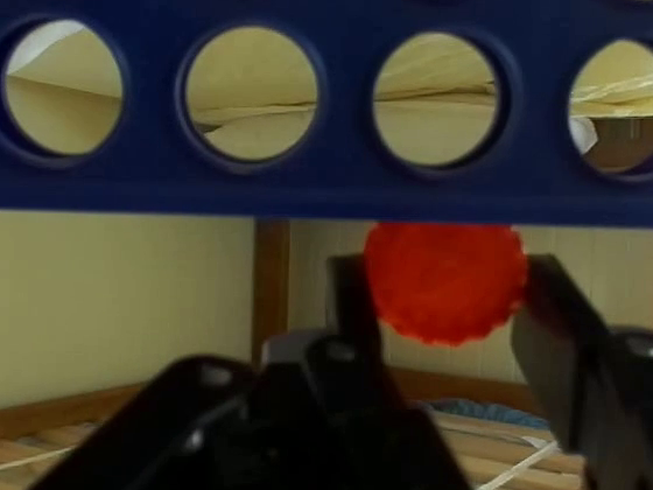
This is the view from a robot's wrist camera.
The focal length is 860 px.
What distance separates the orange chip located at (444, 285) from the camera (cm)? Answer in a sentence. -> It's 15.8cm away.
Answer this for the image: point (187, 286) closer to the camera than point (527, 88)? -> No.
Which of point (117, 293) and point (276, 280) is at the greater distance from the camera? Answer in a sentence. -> I'd go with point (276, 280).
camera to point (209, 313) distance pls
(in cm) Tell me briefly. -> 211.2cm from the camera.
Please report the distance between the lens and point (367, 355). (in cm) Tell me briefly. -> Looks like 12.8cm.
